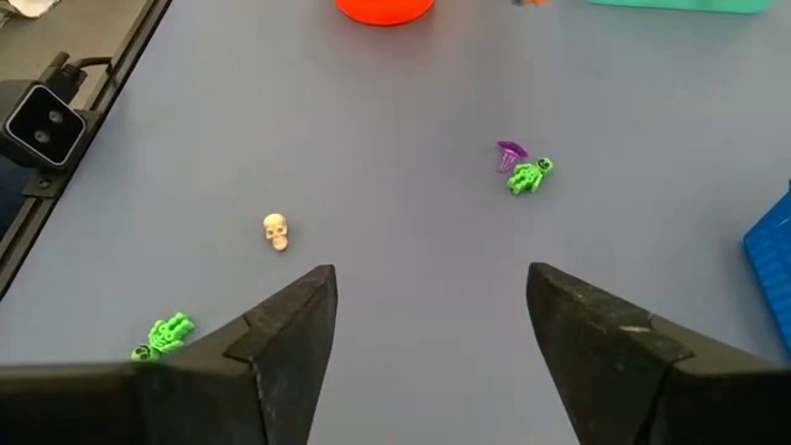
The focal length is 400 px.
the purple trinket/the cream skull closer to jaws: The cream skull.
